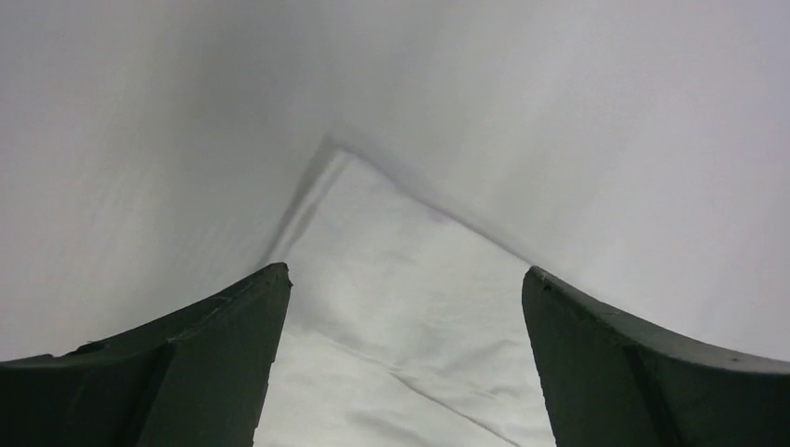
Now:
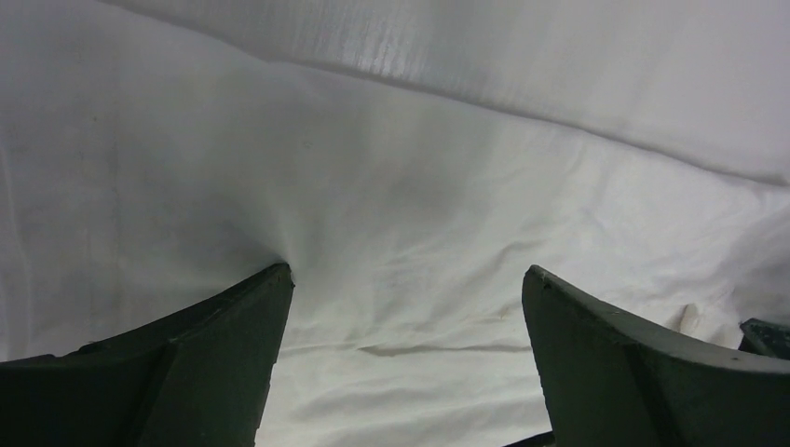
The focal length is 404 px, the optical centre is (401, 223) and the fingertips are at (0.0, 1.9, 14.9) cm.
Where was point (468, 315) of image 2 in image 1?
[472, 382]
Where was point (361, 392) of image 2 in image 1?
[384, 418]
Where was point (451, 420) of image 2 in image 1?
out of view
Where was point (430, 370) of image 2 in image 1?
[438, 423]
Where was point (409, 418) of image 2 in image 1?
out of view
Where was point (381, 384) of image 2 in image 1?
[400, 418]
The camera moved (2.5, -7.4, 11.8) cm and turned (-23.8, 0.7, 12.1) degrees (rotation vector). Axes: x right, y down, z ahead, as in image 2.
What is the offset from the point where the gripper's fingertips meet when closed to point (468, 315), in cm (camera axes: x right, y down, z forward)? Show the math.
Match in image 1: (472, 382)
Lens distortion: small
Corrected for the turn = (472, 382) rotated by (23.8, -0.7, -12.1) degrees = (475, 191)
Shift in y = 191 - 315 = -124 px
Pixels from centre = 191 - 223 = -32 px
Depth = (focal length · move down - pixels from centre · move ahead) / shift = (404 · (-7.4) - (-32) · 11.8) / (-124) = (-2989.6 - (-377.6)) / (-124) = -2612 / (-124) = 21.1 cm
Right of the camera = (x - centre x) · depth / focal length = (468 - 401) · 21.1 / 404 = 3.5 cm
Down from the camera = (y - centre y) · depth / focal length = (315 - 223) · 21.1 / 404 = 4.8 cm
Offset = (right, down, depth) - fingertips = (3.5, 4.8, 21.1) - (0.0, 1.9, 14.9) = (3.5, 2.9, 6.2) cm
Between the fingers? no
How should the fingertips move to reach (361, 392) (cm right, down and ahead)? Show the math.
Match in image 1: (384, 418)
Lens distortion: small
Corrected for the turn = (384, 418) rotated by (23.8, -0.7, -12.1) degrees = (401, 238)
Shift in y = 238 - 392 = -154 px
Pixels from centre = 238 - 223 = 15 px
Depth = (focal length · move down - pixels from centre · move ahead) / shift = (404 · (-7.4) - 15 · 11.8) / (-154) = (-2989.6 - 177) / (-154) = -3166.6 / (-154) = 20.6 cm
Right of the camera = (x - centre x) · depth / focal length = (361 - 401) · 20.6 / 404 = -2.0 cm
Down from the camera = (y - centre y) · depth / focal length = (392 - 223) · 20.6 / 404 = 8.6 cm
Offset = (right, down, depth) - fingertips = (-2.0, 8.6, 20.6) - (0.0, 1.9, 14.9) = (-2.0, 6.7, 5.7) cm
Between the fingers? no
